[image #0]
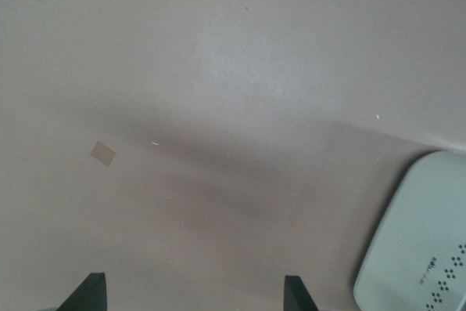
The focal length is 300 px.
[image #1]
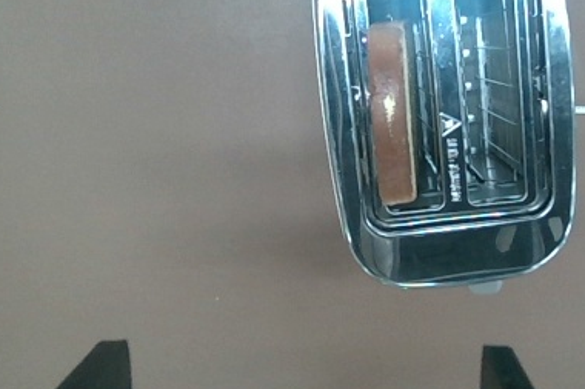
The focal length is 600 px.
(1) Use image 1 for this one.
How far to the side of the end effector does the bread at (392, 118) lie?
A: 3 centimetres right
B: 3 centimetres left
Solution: A
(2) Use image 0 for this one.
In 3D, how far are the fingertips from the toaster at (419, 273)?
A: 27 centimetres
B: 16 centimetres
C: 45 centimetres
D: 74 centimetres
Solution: A
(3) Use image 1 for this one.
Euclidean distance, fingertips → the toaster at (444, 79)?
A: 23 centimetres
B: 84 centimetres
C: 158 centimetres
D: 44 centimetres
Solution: A
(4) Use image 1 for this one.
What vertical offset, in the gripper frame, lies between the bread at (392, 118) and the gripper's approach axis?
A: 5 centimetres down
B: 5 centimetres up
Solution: B
